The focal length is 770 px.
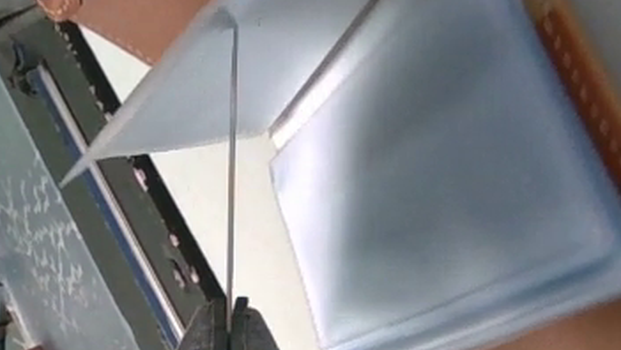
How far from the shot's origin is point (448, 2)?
0.139 meters

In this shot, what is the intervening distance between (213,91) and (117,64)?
0.152 m

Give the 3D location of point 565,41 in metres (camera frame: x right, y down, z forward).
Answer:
(0.040, -0.021, 0.126)

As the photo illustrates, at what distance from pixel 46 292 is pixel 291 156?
44.9 centimetres

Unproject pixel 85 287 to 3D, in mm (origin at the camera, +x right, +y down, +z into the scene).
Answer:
(-139, 69, 456)

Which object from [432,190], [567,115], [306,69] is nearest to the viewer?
[567,115]

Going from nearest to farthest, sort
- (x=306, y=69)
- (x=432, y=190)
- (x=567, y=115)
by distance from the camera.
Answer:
(x=567, y=115) → (x=432, y=190) → (x=306, y=69)

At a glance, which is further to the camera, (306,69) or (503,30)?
(306,69)

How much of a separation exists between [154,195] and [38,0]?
15.2 centimetres

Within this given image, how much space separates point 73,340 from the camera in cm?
55.2

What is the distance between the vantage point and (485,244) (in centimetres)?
14.1

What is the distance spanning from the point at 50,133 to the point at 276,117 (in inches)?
9.87

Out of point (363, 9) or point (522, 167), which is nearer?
point (522, 167)

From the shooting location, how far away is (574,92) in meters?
0.126

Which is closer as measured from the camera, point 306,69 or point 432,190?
point 432,190

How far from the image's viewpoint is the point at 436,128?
146mm

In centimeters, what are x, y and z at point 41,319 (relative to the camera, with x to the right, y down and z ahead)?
(-23.4, 12.5, 63.8)

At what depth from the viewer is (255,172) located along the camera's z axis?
23.8 cm

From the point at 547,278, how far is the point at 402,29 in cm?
5.3

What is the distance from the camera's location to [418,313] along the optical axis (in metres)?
0.155

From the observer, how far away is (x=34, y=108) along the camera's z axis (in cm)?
40.8

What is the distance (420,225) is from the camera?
0.153m

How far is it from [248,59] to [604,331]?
0.085 m
